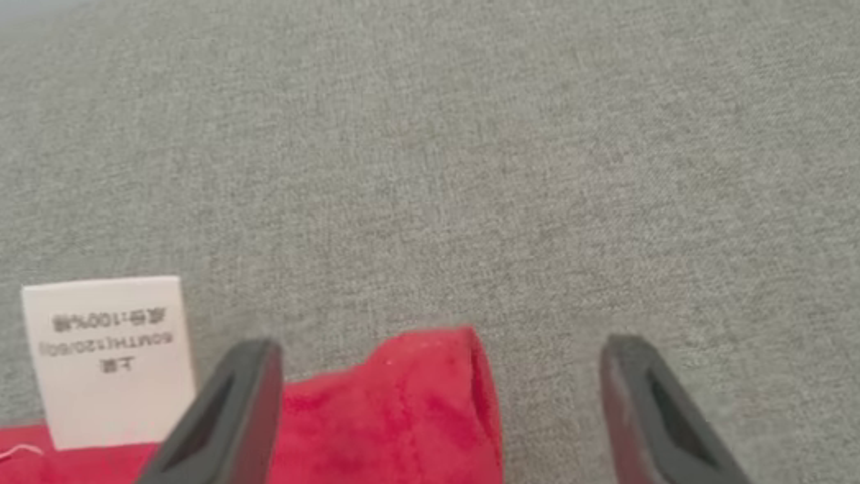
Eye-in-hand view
the label near (110, 358) distance from viewpoint: 0.130 meters.
true width of the label near (110, 358): 0.024 meters.
